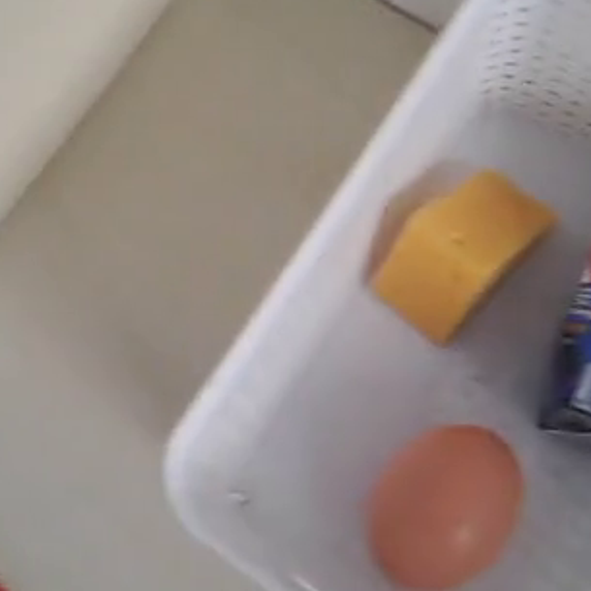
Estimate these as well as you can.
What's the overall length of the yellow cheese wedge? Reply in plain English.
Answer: It comes to about 66 mm.
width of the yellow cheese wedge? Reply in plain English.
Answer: About 35 mm, judging by the image.
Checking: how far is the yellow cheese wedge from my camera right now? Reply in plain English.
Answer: The camera is 313 mm from the yellow cheese wedge.
